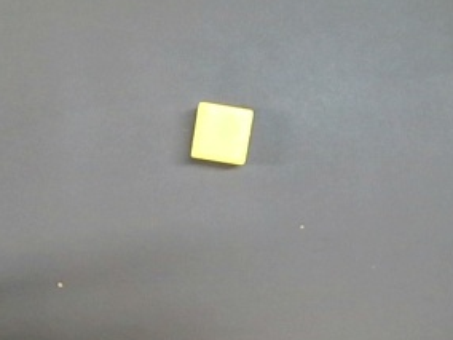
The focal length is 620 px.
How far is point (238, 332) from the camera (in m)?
0.62
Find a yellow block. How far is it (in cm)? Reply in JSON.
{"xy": [222, 134], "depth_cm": 54.2}
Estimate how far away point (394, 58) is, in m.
0.58
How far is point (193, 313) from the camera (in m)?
0.62
